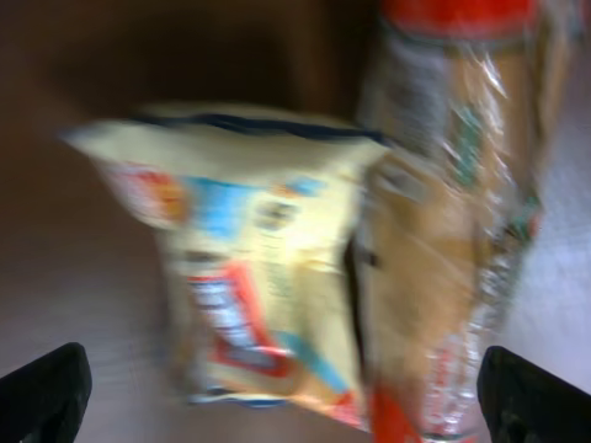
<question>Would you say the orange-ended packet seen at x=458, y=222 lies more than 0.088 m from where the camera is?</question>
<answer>Yes</answer>
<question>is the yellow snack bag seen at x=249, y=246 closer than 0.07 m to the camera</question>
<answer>No</answer>
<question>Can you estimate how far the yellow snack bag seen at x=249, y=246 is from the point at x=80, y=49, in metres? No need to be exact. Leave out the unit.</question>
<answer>0.12</answer>
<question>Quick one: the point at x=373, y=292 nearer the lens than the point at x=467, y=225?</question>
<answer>No</answer>
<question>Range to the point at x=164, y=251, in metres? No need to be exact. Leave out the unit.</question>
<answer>0.23</answer>
